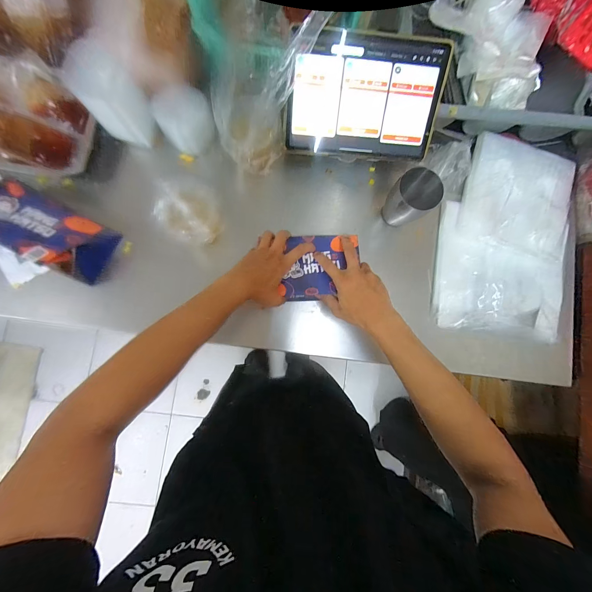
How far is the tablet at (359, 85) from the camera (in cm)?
45.6
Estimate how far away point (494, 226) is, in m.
0.53
